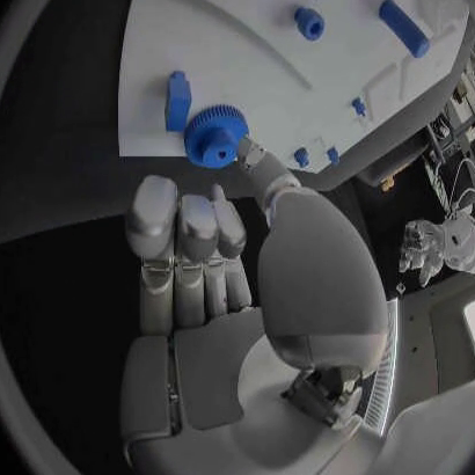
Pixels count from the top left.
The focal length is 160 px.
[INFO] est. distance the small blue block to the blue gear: 5.0 centimeters
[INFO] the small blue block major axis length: 3.1 centimeters
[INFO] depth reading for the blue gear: 11.6 centimeters
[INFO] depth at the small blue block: 6.7 centimeters
